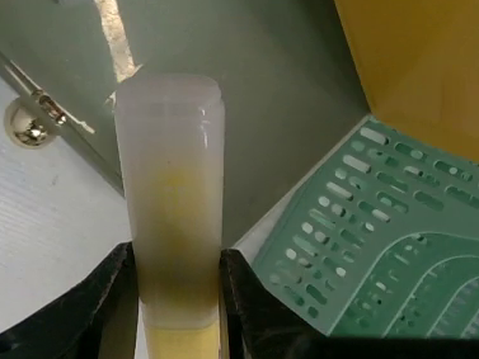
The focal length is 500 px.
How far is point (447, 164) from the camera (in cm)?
31.6
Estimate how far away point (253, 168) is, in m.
0.26
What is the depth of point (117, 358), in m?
0.10
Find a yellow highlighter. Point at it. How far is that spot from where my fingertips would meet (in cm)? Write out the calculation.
Where the fingertips would meet: at (180, 257), depth ~ 14.9 cm
Yellow highlighter: at (170, 114), depth ~ 10.8 cm
Forward = object depth - fingertip depth = 10.8 - 14.9 = -4.1 cm
Right of the fingertips ~ -0.1 cm
Down from the fingertips ~ -3.5 cm
Straight-line distance = sqrt(forward**2 + right**2 + down**2) = sqrt((-4.1)**2 + (-0.1)**2 + (-3.5)**2) = 5.4 cm
